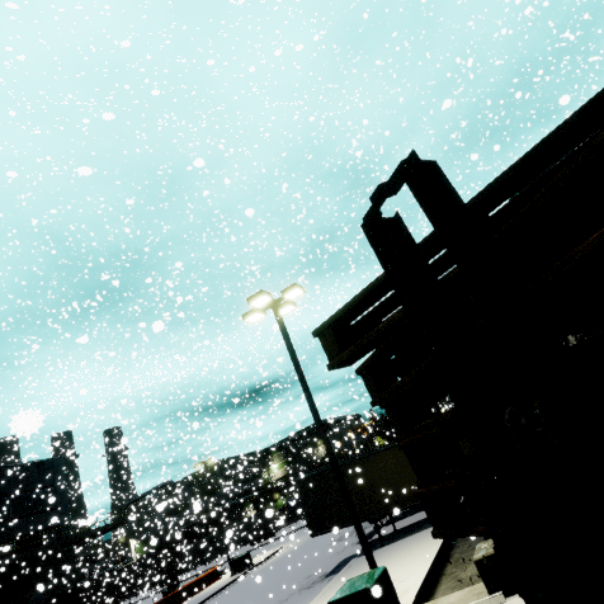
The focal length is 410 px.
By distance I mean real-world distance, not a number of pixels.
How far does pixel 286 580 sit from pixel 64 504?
24.6 metres

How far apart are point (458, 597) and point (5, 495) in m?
38.3

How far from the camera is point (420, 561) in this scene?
1437 centimetres

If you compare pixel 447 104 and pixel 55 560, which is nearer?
pixel 447 104

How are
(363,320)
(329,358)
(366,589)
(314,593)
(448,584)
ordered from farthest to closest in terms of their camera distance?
(314,593) → (448,584) → (366,589) → (363,320) → (329,358)

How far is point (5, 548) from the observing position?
1220 centimetres

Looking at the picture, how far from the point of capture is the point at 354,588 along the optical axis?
35.1 feet

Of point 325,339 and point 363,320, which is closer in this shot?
point 325,339

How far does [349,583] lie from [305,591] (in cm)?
1013

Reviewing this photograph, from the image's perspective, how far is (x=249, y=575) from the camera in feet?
112

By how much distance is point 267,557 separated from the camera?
125 feet

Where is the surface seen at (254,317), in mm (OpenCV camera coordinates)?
(-1672, 534, 15457)

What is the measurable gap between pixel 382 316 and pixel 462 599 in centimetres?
1165

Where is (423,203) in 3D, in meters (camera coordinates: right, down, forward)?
(0.42, -0.34, 1.34)

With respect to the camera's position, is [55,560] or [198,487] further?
[198,487]

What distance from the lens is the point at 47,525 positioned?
37.6 m

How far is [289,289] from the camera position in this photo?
47.8 feet

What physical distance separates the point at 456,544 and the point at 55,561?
1380 inches

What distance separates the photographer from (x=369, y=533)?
1036 inches

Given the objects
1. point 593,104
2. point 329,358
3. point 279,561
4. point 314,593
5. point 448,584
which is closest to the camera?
point 593,104

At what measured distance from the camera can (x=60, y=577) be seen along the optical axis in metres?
35.3

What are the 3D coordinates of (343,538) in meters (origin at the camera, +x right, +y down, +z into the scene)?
(3.10, 16.39, 29.49)

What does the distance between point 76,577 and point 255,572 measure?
47.7 feet
